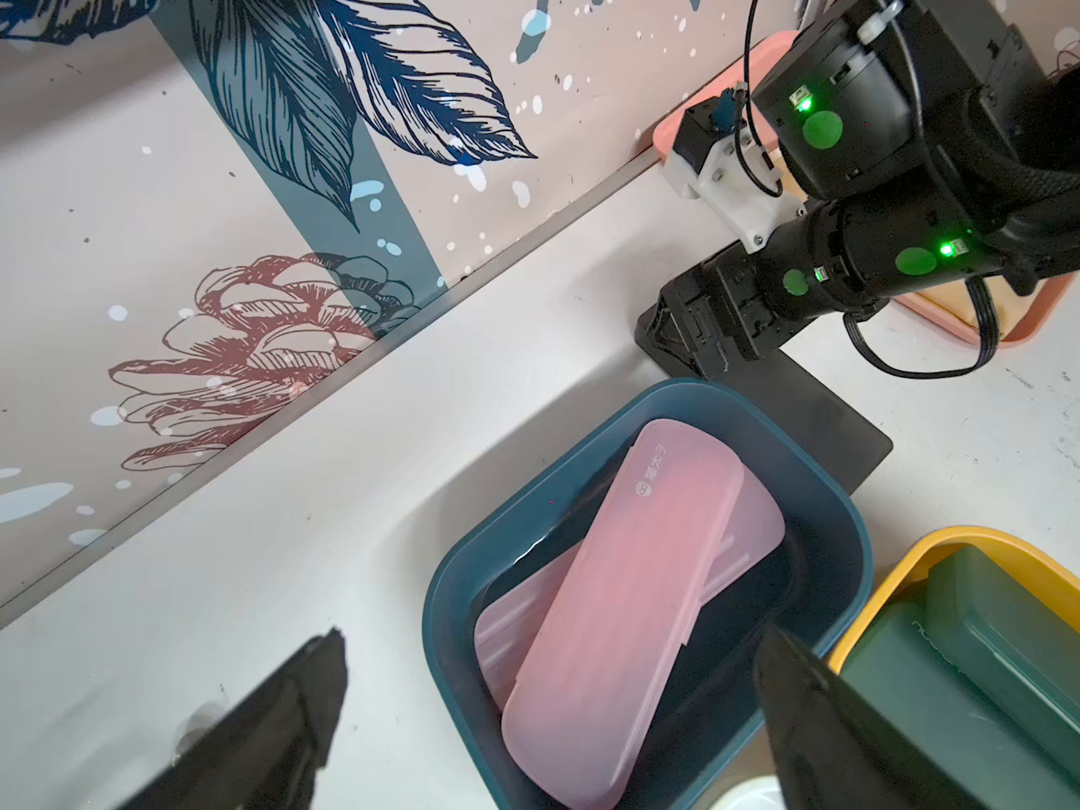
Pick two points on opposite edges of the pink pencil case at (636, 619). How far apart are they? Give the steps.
True size ≈ 7.9 cm
Edge pixels: (559, 587), (685, 640)
Apparent size = √((685 - 559)² + (640 - 587)²) = 137 px
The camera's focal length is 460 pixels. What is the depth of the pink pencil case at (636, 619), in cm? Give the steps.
Depth = focal length × true size / apparent size = 460 × 7.9 / 137 = 26.5 cm
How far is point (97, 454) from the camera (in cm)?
35.7
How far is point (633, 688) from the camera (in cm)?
26.0
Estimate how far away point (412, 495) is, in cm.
36.2
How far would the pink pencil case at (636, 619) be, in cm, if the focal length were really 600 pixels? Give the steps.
Depth = focal length × true size / apparent size = 600 × 7.9 / 137 = 34.6 cm
